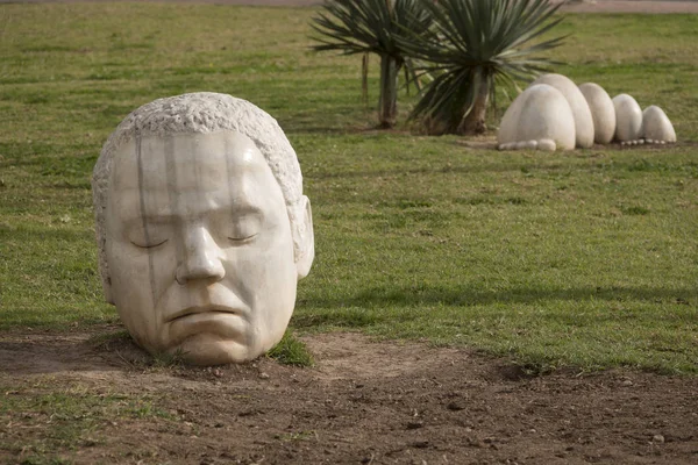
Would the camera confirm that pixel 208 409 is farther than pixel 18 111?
No

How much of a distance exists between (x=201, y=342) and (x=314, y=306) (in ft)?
7.05

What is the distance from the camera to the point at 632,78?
2055 centimetres

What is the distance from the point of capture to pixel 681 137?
52.2ft

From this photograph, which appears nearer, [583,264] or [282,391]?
[282,391]

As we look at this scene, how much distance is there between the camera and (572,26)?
27.3 m

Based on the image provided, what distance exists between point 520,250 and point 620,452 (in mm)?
4671

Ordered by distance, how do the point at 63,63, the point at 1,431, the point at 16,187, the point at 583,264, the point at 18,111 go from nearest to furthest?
the point at 1,431, the point at 583,264, the point at 16,187, the point at 18,111, the point at 63,63

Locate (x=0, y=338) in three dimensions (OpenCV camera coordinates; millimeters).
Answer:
(-2160, 660, 7355)

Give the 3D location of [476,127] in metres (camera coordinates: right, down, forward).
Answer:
(1.71, -1.41, 15.91)

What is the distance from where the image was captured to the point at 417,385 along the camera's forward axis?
21.3ft

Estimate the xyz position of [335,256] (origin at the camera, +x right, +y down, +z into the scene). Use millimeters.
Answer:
(-110, 196, 9766)

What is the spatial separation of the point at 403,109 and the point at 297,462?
13.4 metres

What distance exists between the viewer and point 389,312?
27.0 ft

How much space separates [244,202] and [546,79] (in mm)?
9715

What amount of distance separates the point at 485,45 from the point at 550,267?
6.32 meters

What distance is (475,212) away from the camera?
37.4 ft

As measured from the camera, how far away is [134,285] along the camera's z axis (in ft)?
20.8

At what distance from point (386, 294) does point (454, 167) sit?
5.00 m

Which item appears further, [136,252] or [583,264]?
[583,264]

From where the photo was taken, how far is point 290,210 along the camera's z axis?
6707 mm

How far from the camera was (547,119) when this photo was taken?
14609 millimetres

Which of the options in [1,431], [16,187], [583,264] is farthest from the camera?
[16,187]
